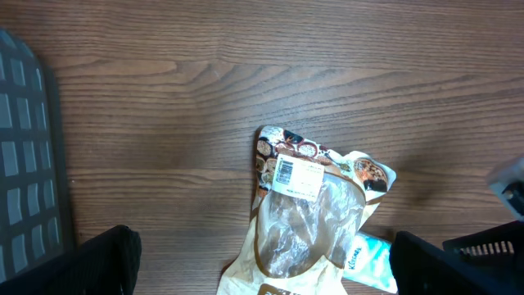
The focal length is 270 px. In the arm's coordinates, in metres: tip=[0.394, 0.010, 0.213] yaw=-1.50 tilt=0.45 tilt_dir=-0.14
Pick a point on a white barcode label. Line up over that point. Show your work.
White barcode label: pixel (299, 173)
Going straight down, the gripper lands at: (243, 174)
Gap right in the image ≈ 0.055 m
Gap up in the image ≈ 0.007 m
Image right, in the arm's axes = (cos(yaw), sin(yaw)) = (cos(-1.50), sin(-1.50)) = (0.071, -0.997)
Image up, in the arm's axes = (-sin(yaw), cos(yaw)) = (0.997, 0.071)
Move = gap right * image right + gap up * image up = 0.055 * (0.071, -0.997) + 0.007 * (0.997, 0.071) = (0.011, -0.054) m
Goal = tip + move = (0.394, 0.010) + (0.011, -0.054) = (0.405, -0.044) m
Length of the move = sqrt(0.011^2 + (-0.054)^2) = 0.055 m
Already lined up (within 0.02 m)? 0.055 >= 0.02, so no
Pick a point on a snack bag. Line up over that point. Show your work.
Snack bag: pixel (322, 188)
Going straight down, the gripper lands at: (243, 174)
Gap right in the image ≈ 0.080 m
Gap up in the image ≈ -0.008 m
Image right, in the arm's axes = (cos(yaw), sin(yaw)) = (cos(-1.50), sin(-1.50)) = (0.071, -0.997)
Image up, in the arm's axes = (-sin(yaw), cos(yaw)) = (0.997, 0.071)
Move = gap right * image right + gap up * image up = 0.080 * (0.071, -0.997) + (-0.008) * (0.997, 0.071) = (-0.002, -0.080) m
Goal = tip + move = (0.394, 0.010) + (-0.002, -0.080) = (0.392, -0.070) m
Length of the move = sqrt((-0.002)^2 + (-0.080)^2) = 0.080 m
Already lined up (within 0.02 m)? 0.080 >= 0.02, so no
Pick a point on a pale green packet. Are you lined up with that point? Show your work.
Pale green packet: pixel (368, 267)
Going straight down, the gripper lands at: (243, 174)
Gap right in the image ≈ 0.144 m
Gap up in the image ≈ -0.103 m
Image right, in the arm's axes = (cos(yaw), sin(yaw)) = (cos(-1.50), sin(-1.50)) = (0.071, -0.997)
Image up, in the arm's axes = (-sin(yaw), cos(yaw)) = (0.997, 0.071)
Move = gap right * image right + gap up * image up = 0.144 * (0.071, -0.997) + (-0.103) * (0.997, 0.071) = (-0.092, -0.151) m
Goal = tip + move = (0.394, 0.010) + (-0.092, -0.151) = (0.302, -0.141) m
Length of the move = sqrt((-0.092)^2 + (-0.151)^2) = 0.177 m
Lined up (within 0.02 m)? 0.177 >= 0.02, so no
